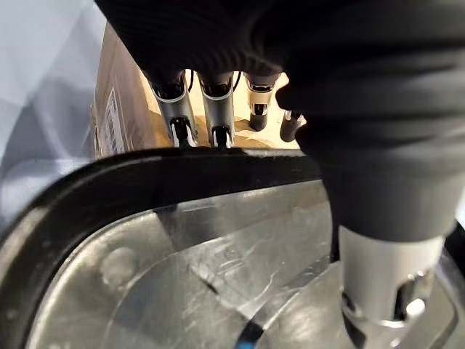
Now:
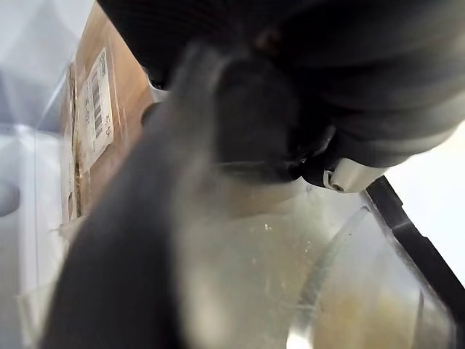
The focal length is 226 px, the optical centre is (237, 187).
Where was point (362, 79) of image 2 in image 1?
on the gripper
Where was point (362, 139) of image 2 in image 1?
on the gripper
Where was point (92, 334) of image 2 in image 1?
on the gripper
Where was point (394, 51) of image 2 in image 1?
on the gripper
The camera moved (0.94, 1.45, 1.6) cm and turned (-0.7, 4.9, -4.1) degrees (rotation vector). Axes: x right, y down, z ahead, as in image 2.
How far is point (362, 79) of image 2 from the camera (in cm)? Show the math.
In image 1: it moves with the camera, so can't triangulate
Estimated depth ≈ 5.3 cm
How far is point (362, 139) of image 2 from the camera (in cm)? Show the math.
In image 1: it moves with the camera, so can't triangulate
Estimated depth ≈ 7.2 cm
